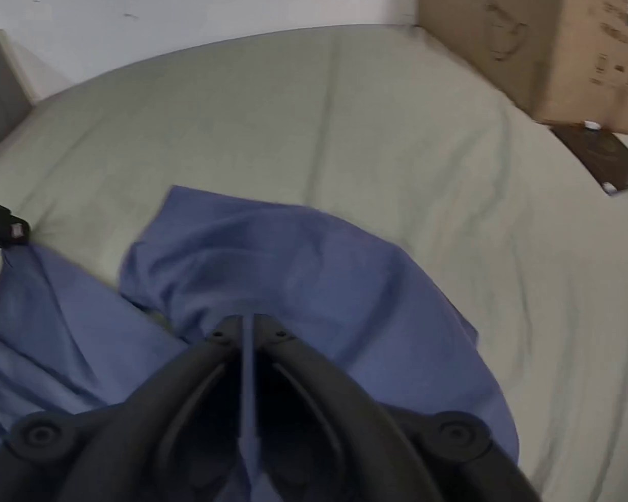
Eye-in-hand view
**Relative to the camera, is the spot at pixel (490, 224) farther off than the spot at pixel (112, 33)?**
No

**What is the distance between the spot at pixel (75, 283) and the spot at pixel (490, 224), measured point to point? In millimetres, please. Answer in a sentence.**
The 3D distance between the spot at pixel (75, 283) and the spot at pixel (490, 224) comes to 427 mm.

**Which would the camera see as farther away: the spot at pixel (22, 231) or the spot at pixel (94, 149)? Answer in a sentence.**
Between the spot at pixel (22, 231) and the spot at pixel (94, 149), the one lying at greater depth is the spot at pixel (94, 149).

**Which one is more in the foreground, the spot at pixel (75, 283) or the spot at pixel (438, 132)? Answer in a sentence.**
Of the spot at pixel (75, 283) and the spot at pixel (438, 132), the one in front from the camera's view is the spot at pixel (75, 283).

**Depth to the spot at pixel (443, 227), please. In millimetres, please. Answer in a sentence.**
The spot at pixel (443, 227) is at a depth of 272 mm.

